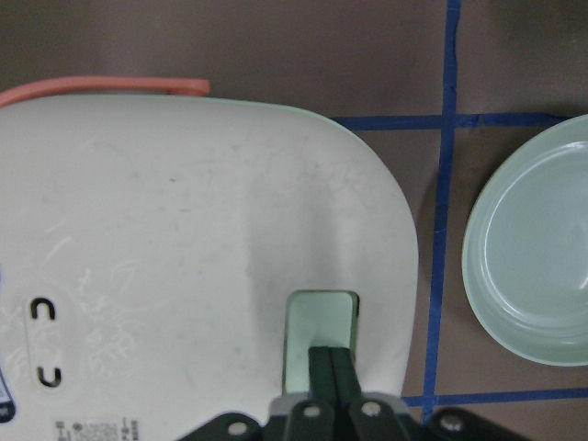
Camera distance of the surface at (x=379, y=262)?

approximately 14.9 centimeters

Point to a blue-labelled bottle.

I don't see any blue-labelled bottle in this image.

How far does the camera sit from the surface at (x=510, y=248)?

approximately 32.7 centimeters

